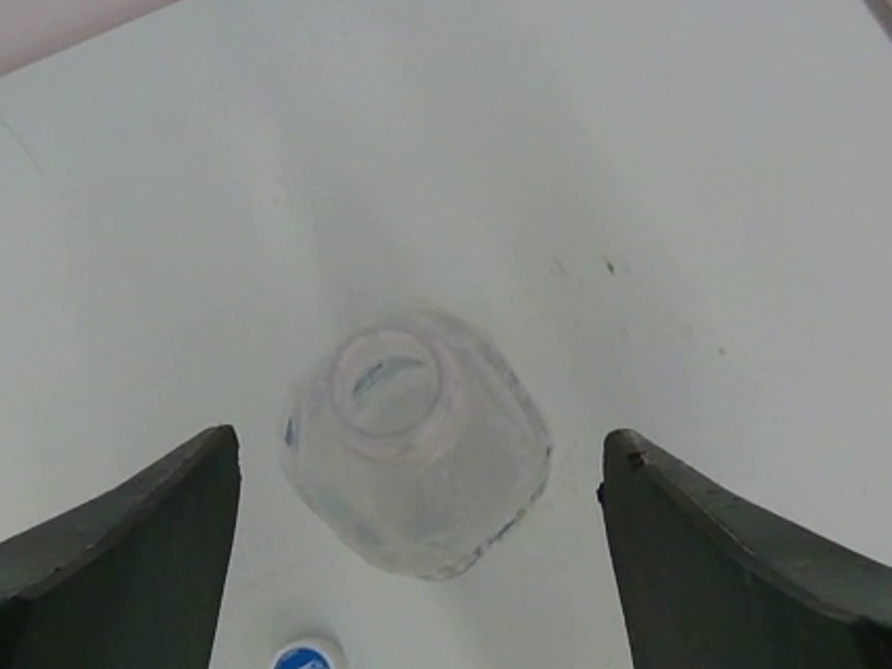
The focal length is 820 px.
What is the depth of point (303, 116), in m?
0.423
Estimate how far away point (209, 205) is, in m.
0.413
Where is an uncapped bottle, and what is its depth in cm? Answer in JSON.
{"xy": [468, 479], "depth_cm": 35.7}
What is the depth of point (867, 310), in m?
0.360
